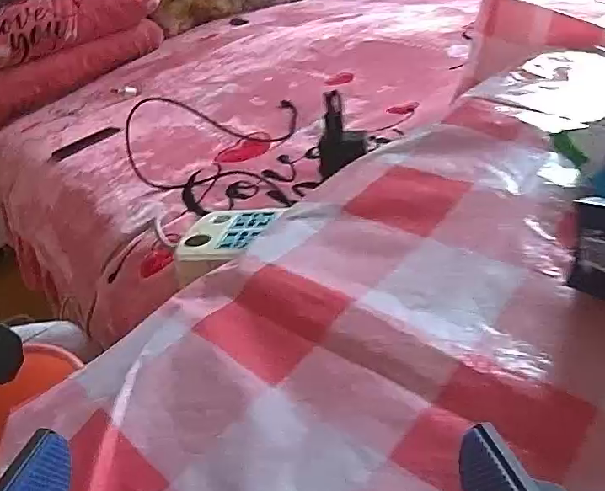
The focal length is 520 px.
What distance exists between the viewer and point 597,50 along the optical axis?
42.1cm

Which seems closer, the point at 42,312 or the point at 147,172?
the point at 147,172

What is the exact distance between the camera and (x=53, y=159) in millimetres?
876

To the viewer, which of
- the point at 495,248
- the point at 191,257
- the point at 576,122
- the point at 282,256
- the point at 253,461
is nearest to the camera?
the point at 253,461

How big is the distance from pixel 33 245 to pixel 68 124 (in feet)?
1.076

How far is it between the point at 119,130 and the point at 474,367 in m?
0.885

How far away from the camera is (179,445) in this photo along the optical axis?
18.4 centimetres

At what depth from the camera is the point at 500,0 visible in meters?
0.471

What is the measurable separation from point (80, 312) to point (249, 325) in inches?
20.14

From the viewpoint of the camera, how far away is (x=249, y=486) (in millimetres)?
164

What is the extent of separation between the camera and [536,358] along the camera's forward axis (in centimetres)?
17.8

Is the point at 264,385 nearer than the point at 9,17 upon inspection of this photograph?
Yes

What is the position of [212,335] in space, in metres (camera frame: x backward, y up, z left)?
(-0.228, -0.040, 0.040)

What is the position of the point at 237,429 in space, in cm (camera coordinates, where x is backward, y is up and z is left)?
(-18.5, -6.9, 2.4)

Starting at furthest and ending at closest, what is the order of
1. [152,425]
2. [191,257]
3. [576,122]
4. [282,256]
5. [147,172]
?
[147,172]
[191,257]
[576,122]
[282,256]
[152,425]

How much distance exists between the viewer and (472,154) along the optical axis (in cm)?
30.8

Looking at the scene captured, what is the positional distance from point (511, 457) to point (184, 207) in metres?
0.504

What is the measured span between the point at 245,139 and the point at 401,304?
538mm

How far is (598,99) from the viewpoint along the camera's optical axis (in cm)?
33.9

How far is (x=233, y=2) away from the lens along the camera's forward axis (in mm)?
1812

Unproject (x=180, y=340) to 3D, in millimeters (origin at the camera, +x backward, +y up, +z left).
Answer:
(-229, -43, 55)

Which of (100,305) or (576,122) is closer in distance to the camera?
(576,122)

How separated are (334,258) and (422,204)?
0.061 m
